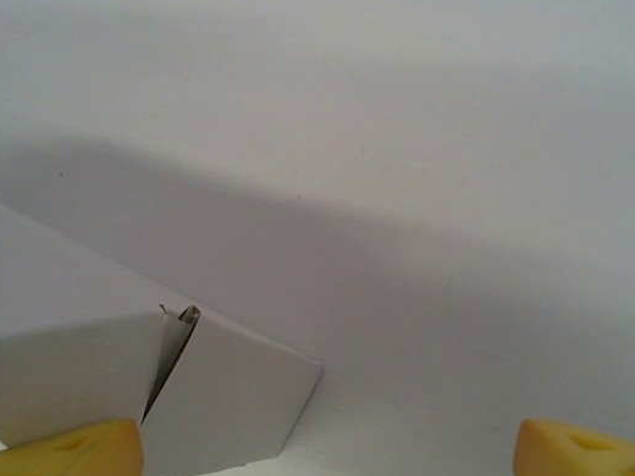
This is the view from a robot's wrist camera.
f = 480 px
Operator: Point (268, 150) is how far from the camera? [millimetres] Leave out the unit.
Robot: 229
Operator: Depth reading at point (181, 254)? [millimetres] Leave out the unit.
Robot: 221
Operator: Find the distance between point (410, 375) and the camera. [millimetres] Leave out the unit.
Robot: 175
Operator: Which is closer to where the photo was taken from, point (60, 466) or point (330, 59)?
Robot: point (60, 466)
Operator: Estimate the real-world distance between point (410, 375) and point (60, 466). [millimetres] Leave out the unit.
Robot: 129
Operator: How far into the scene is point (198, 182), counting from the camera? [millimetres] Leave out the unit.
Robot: 234
